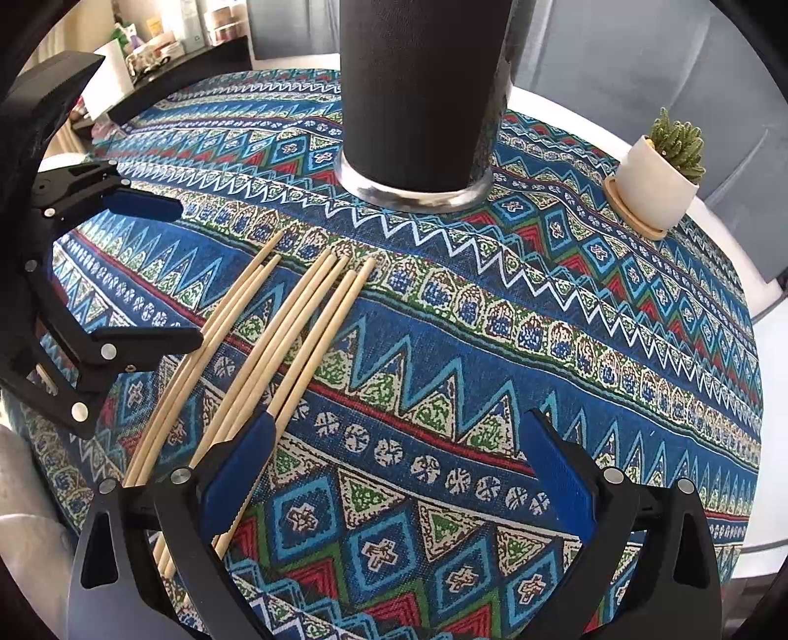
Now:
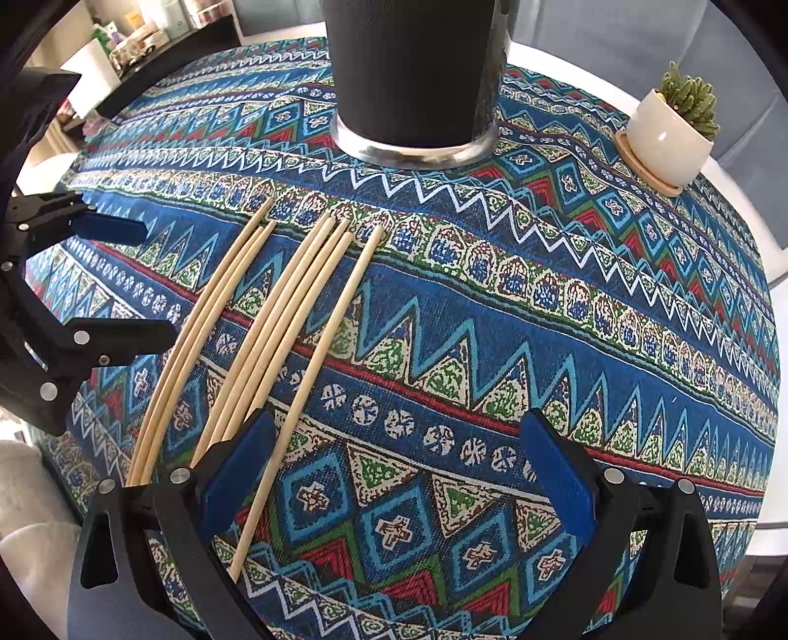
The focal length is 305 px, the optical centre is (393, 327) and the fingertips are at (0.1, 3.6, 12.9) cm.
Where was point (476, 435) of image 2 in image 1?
[461, 466]
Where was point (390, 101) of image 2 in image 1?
[394, 143]
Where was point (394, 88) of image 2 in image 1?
[400, 131]
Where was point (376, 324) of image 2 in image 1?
[369, 358]
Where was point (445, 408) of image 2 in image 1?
[432, 439]
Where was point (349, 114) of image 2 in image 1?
[354, 152]
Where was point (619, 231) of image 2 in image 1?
[603, 275]
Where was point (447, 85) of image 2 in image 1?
[449, 131]
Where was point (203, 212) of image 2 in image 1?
[208, 235]
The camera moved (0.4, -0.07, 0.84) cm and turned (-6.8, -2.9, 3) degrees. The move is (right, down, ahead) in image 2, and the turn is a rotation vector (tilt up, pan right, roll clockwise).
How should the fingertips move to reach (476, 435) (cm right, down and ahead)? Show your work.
Same point in image 1: (461, 466)
Lens distortion: too large to triangulate
Estimated depth ≈ 11.3 cm
Right of the camera ≈ 3.3 cm
Down from the camera ≈ 4.3 cm
Offset = (right, down, depth) - fingertips = (3.3, 4.3, 11.3) - (0.1, 3.6, 12.9) = (3.2, 0.7, -1.6) cm
Would the fingertips close on that exact spot? maybe
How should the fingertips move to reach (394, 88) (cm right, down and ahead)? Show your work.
Same point in image 1: (400, 131)
Lens distortion: too large to triangulate
Estimated depth ≈ 11.9 cm
Right of the camera ≈ 0.1 cm
Down from the camera ≈ -12.1 cm
Offset = (right, down, depth) - fingertips = (0.1, -12.1, 11.9) - (0.1, 3.6, 12.9) = (0.0, -15.7, -1.0) cm
Would the fingertips close on that exact spot? no
